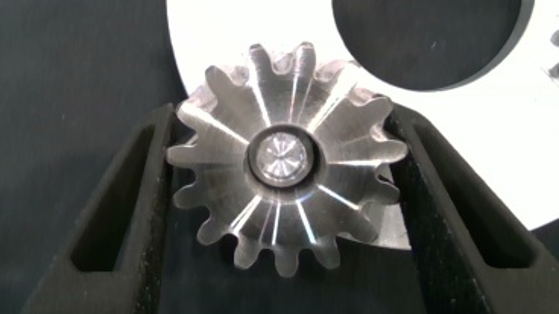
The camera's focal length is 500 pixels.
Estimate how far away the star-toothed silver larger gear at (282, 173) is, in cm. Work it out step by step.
Physical size ~ 4.4 cm
Opposite edges: (268, 250), (307, 44)
Size in pixels = sqrt((307 - 268)**2 + (250 - 44)**2) = 210 px
Depth = focal length * physical size / size in pixels = 500 * 4.4 / 210 = 10.5 cm
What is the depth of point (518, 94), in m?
0.125
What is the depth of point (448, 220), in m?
0.085
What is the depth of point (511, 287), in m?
0.073
